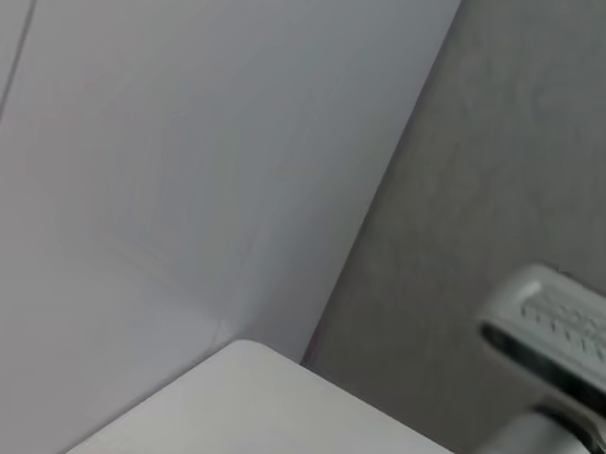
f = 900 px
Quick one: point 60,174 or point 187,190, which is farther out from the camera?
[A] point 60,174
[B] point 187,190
B
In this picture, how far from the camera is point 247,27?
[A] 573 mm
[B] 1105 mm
A
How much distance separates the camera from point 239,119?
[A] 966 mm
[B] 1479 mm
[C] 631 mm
C
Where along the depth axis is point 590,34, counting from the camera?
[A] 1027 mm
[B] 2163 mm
A
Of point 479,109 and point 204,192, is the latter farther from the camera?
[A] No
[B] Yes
A
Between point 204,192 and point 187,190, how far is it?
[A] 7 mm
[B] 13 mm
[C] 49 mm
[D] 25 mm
D
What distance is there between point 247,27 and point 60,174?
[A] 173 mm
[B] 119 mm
A
